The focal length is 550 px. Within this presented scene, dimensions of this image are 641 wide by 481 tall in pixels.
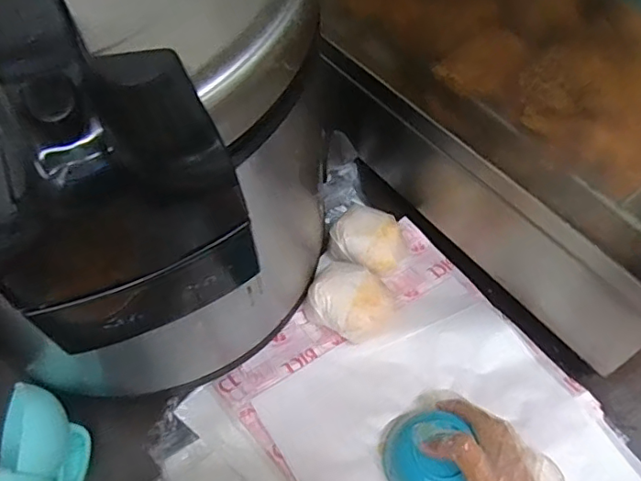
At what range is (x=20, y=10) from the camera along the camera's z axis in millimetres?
224

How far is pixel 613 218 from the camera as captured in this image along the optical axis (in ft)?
1.378

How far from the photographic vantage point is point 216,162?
0.833 feet

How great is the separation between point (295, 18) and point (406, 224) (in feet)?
1.135

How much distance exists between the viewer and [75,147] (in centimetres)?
20.9

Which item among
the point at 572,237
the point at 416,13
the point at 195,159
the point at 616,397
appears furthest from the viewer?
the point at 616,397

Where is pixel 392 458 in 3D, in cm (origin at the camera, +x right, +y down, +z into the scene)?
(6.1, 18.3, 45.9)

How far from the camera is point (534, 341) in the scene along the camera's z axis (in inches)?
21.31

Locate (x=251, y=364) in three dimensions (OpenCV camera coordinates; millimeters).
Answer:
(-69, 125, 547)

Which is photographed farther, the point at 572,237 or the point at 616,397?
the point at 616,397

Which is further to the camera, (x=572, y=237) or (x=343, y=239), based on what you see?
(x=343, y=239)

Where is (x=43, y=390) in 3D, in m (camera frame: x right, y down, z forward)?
(-0.249, 0.135, 0.490)

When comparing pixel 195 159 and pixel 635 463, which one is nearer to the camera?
pixel 195 159

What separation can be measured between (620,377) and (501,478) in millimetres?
203

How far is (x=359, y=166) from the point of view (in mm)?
671

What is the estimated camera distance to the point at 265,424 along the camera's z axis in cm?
50.4

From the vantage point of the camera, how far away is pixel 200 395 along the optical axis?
539mm

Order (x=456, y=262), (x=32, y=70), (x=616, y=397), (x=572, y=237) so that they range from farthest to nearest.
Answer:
(x=456, y=262) → (x=616, y=397) → (x=572, y=237) → (x=32, y=70)

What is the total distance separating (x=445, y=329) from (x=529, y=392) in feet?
0.312

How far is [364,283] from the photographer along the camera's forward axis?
1.740 ft

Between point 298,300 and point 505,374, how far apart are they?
211 mm

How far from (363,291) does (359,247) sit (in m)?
0.062

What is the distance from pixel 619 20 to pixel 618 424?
0.354 metres
